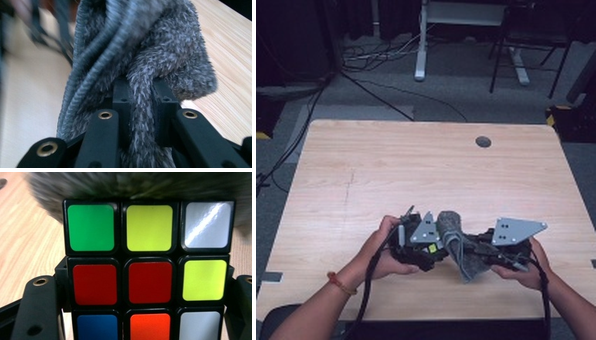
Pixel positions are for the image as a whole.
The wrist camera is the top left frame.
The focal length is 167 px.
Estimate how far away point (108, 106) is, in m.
0.084
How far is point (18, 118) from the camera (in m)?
0.198
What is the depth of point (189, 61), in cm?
10.3
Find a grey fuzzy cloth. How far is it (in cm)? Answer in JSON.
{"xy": [142, 33], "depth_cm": 8.5}
